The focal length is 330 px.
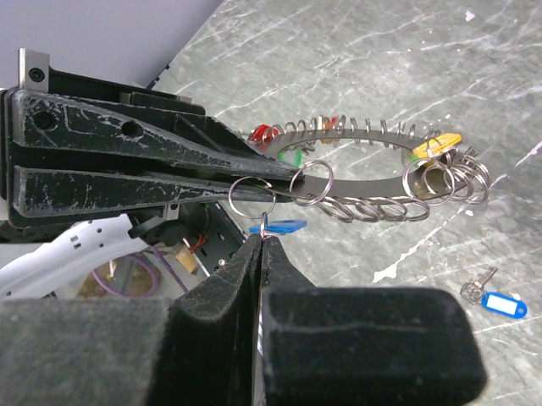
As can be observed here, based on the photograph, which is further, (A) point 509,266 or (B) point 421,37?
(B) point 421,37

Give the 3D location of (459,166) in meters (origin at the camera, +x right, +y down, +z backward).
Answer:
(0.085, -0.016, -0.155)

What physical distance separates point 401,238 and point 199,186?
35.7 centimetres

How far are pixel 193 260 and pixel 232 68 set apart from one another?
327 mm

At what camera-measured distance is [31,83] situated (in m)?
0.14

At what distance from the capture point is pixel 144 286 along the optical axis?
602 millimetres

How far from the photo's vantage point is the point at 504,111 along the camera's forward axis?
414 millimetres

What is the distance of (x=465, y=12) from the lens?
437 millimetres

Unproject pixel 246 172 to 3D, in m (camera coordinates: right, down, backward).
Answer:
(-0.014, -0.013, -0.159)

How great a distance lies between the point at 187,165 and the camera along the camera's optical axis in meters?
0.16

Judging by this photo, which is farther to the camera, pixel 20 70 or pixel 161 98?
pixel 161 98

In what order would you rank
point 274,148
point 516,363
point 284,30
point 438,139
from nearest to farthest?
point 438,139, point 274,148, point 516,363, point 284,30

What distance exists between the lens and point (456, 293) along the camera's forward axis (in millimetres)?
419

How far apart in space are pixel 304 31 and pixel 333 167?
8.70 inches

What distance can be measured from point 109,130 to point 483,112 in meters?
0.45

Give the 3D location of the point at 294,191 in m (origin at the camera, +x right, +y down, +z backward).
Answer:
(0.008, -0.004, -0.162)

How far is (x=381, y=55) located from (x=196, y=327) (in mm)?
507

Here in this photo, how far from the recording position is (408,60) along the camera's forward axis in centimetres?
45.8

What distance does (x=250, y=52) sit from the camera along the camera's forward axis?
0.55 m

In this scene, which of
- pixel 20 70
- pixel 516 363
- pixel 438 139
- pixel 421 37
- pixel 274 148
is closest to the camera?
pixel 20 70

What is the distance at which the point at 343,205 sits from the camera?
152mm

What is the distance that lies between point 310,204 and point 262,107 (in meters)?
0.41

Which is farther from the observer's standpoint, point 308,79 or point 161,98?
point 308,79
